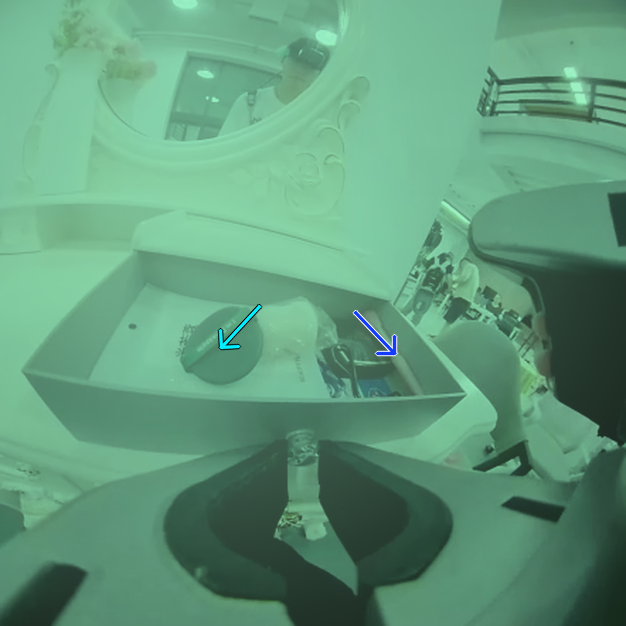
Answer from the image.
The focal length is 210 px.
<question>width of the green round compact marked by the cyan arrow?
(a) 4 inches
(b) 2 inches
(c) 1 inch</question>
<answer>b</answer>
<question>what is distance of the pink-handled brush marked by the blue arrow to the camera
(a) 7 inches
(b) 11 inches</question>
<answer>a</answer>
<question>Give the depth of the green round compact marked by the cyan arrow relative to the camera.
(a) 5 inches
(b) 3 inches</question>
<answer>a</answer>
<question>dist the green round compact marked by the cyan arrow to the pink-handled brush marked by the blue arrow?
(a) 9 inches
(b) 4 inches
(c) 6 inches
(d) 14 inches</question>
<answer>c</answer>
